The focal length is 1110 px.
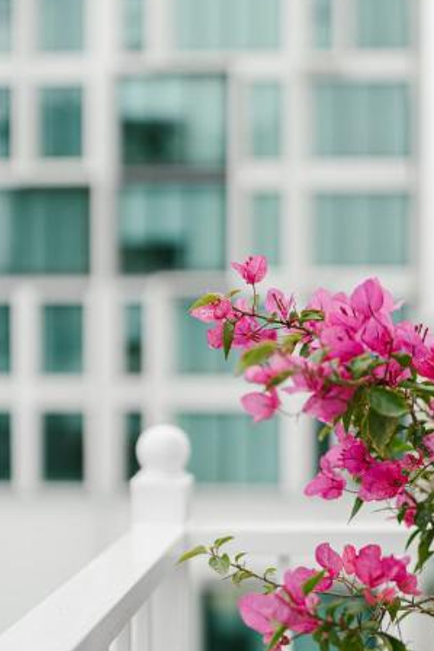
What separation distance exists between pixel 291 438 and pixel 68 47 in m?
2.40

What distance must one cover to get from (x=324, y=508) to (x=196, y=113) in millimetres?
2216

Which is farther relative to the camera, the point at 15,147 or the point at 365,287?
the point at 15,147

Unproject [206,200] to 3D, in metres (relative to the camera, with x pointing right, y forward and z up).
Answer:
(-0.05, 6.15, 0.68)

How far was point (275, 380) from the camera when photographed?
836 millimetres

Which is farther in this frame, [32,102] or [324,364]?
[32,102]

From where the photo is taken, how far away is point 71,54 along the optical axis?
598 centimetres

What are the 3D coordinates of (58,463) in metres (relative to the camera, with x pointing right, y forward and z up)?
(-0.90, 6.37, -0.79)

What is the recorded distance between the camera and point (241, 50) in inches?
228

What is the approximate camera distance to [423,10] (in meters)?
5.45

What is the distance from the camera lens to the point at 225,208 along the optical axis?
6070 millimetres

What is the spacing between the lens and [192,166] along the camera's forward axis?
20.3ft

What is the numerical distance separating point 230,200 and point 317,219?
49 centimetres

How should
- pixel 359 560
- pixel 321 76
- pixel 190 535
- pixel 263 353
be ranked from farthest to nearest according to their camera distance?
1. pixel 321 76
2. pixel 190 535
3. pixel 359 560
4. pixel 263 353

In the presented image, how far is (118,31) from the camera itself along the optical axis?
5945 millimetres

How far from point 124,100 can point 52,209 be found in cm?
70

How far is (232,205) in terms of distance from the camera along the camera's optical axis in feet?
19.8

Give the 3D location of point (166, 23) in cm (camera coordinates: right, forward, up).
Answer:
(-26, 588, 157)

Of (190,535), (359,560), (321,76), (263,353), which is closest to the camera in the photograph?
(263,353)

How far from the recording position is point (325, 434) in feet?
3.56

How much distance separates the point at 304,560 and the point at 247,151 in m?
4.67

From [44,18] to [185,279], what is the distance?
1557 millimetres
